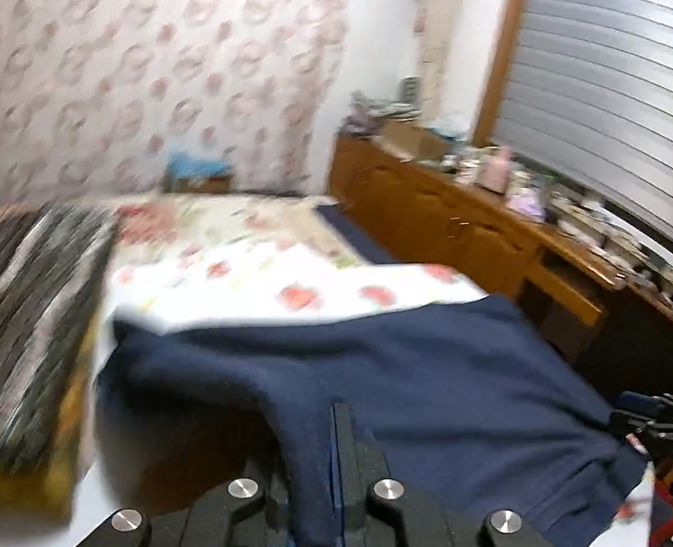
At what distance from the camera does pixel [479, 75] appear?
1.84 metres
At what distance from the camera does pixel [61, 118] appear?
1.44 metres
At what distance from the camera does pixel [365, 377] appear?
0.33 metres
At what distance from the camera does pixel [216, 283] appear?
0.41 metres
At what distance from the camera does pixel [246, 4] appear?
1.64 metres
